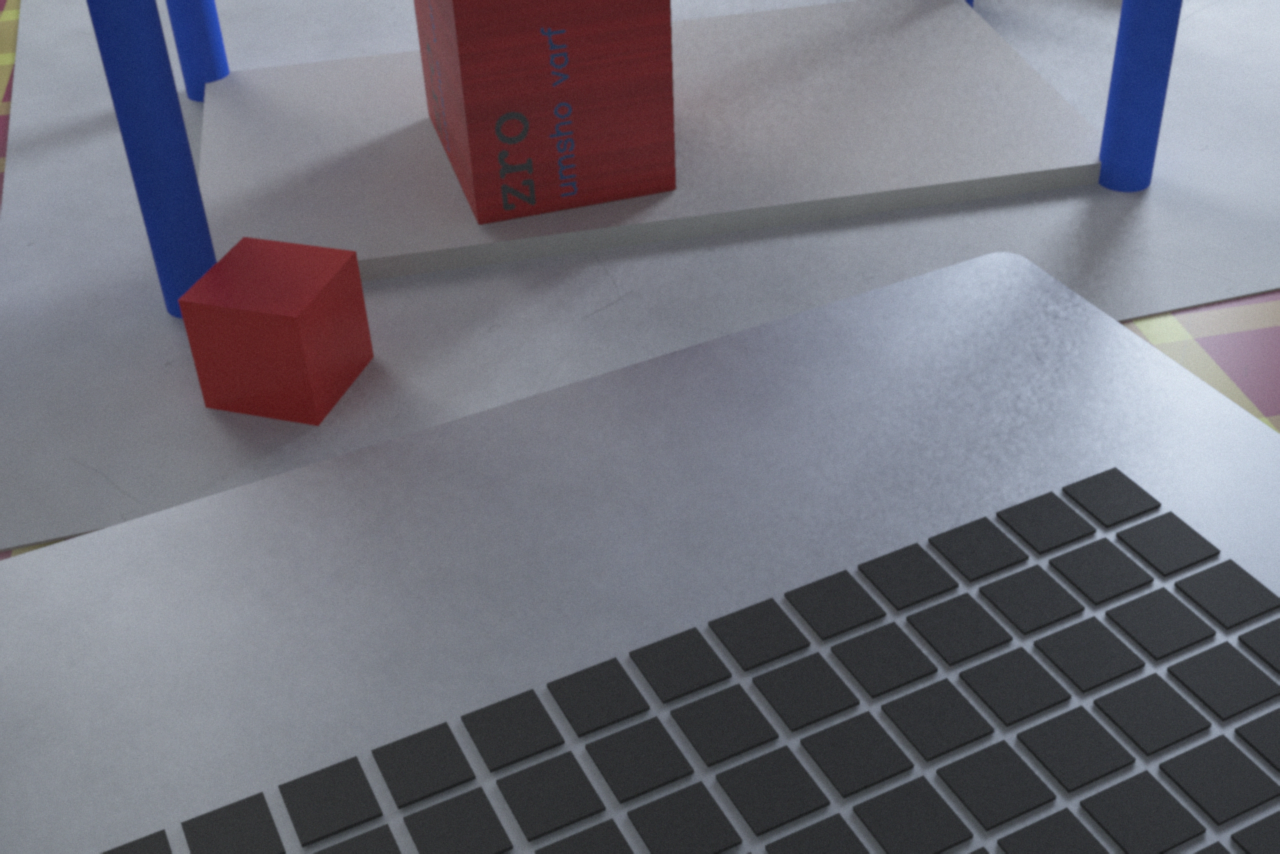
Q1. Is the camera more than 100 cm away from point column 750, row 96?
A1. no

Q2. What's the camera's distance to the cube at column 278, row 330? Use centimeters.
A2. 40.1

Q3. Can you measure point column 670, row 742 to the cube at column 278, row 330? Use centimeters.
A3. 16.5

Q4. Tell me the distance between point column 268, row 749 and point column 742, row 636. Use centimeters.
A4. 10.0

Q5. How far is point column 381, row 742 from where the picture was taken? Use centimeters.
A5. 30.8

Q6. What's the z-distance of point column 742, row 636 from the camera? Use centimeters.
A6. 32.7

